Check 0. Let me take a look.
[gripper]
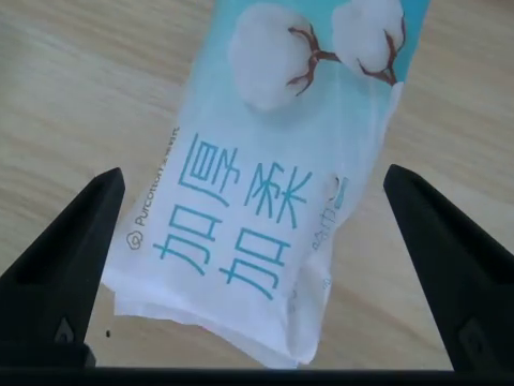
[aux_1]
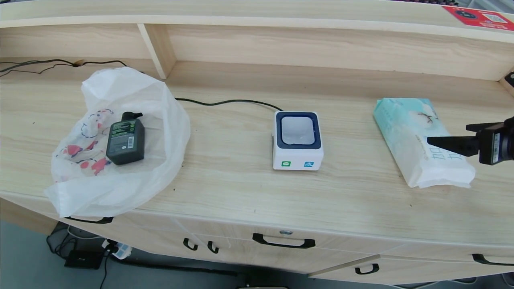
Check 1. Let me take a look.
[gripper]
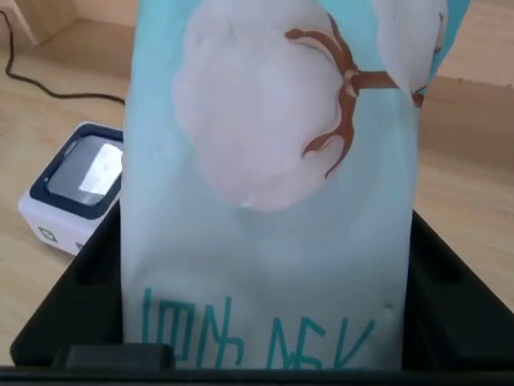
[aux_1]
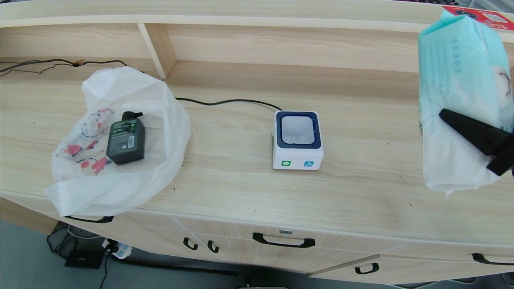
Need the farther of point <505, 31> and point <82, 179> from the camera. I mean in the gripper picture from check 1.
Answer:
Seen from the camera, of point <505, 31> and point <82, 179> the further one is point <505, 31>.
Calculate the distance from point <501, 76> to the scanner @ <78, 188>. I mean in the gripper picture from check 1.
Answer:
The estimated distance from the scanner @ <78, 188> to point <501, 76> is 45.6 cm.
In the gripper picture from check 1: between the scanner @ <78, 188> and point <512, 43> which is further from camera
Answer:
Between the scanner @ <78, 188> and point <512, 43>, the object deeper in the scene is point <512, 43>.
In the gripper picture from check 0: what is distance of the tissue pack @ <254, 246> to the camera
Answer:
From the lens, the tissue pack @ <254, 246> is about 14.0 cm away.
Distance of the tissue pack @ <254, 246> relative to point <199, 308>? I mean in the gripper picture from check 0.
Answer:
In the real scene, point <199, 308> and the tissue pack @ <254, 246> are separated by 3.2 cm, point to point.
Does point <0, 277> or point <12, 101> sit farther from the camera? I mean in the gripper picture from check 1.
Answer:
Of point <0, 277> and point <12, 101>, the more remote from the camera is point <12, 101>.
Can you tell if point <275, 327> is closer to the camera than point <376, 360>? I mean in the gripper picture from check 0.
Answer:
Yes
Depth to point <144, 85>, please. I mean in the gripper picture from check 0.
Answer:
The image puts point <144, 85> at a depth of 21.9 cm.
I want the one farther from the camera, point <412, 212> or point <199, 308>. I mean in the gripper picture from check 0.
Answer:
Measured from the camera, the farther of point <412, 212> and point <199, 308> is point <199, 308>.
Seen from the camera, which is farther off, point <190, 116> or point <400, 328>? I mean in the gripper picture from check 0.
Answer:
From the camera's viewpoint, the farther of point <190, 116> and point <400, 328> is point <400, 328>.
